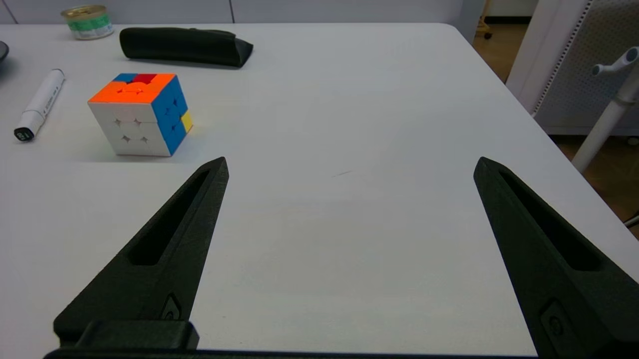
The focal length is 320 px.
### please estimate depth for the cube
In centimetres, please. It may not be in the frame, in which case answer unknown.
29.9 cm

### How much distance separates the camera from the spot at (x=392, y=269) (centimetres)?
25.9 cm

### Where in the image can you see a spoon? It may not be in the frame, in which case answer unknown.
unknown

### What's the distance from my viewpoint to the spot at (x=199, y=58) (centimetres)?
46.4 cm

